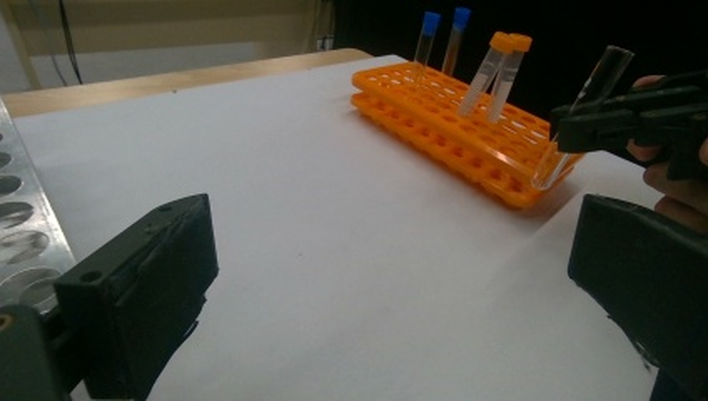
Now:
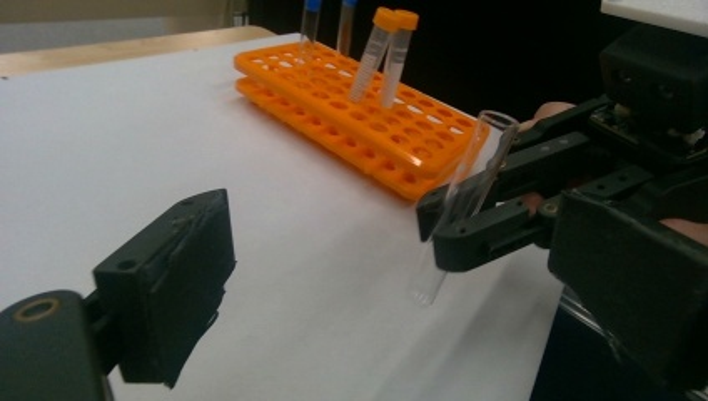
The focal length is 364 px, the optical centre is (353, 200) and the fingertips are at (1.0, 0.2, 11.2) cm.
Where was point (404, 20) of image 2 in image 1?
[519, 43]
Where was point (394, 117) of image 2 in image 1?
[500, 131]
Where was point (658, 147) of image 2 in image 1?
out of view
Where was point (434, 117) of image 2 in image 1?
[538, 133]
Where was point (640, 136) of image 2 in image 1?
out of view
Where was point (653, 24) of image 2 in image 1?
out of view
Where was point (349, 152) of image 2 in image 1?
[457, 162]
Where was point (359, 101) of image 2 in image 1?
[467, 115]
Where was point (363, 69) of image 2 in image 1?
[475, 86]
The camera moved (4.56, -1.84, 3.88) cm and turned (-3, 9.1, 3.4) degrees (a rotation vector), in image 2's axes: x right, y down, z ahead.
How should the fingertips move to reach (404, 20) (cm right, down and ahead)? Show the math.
Match in image 1: (519, 43)
Lens distortion: small
Without the rotation = (519, 43) rotated by (3, -9.1, -3.4) degrees = (447, 22)
Disparity in x = 447 - 404 = 43 px
Pixels from centre = 447 - 353 = 94 px
Depth = (focal length · move right - pixels from centre · move ahead) / disparity = (364 · 4.56 - 94 · 3.88) / 43 = (1659.84 - 364.72) / 43 = 1295.12 / 43 = 30.1 cm
Right of the camera = (x - centre x) · depth / focal length = (404 - 353) · 30.1 / 364 = 4.2 cm
Down from the camera = (y - centre y) · depth / focal length = (20 - 200) · 30.1 / 364 = -14.9 cm
From the fingertips = (right, down, depth) - fingertips = (4.2, -14.9, 30.1) - (1.0, 0.2, 11.2) = (3.2, -15.1, 18.9) cm
Is that point where the fingertips would close? no
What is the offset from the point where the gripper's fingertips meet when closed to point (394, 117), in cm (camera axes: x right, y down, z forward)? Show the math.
Match in image 1: (500, 131)
Lens distortion: small
Without the rotation = (500, 131) rotated by (3, -9.1, -3.4) degrees = (433, 108)
Disparity in x = 433 - 394 = 39 px
Pixels from centre = 433 - 353 = 80 px
Depth = (focal length · move right - pixels from centre · move ahead) / disparity = (364 · 4.56 - 80 · 3.88) / 39 = (1659.84 - 310.4) / 39 = 1349.44 / 39 = 34.6 cm
Right of the camera = (x - centre x) · depth / focal length = (394 - 353) · 34.6 / 364 = 3.9 cm
Down from the camera = (y - centre y) · depth / focal length = (117 - 200) · 34.6 / 364 = -7.9 cm
From the fingertips = (right, down, depth) - fingertips = (3.9, -7.9, 34.6) - (1.0, 0.2, 11.2) = (2.9, -8.1, 23.4) cm
Is that point where the fingertips would close? no
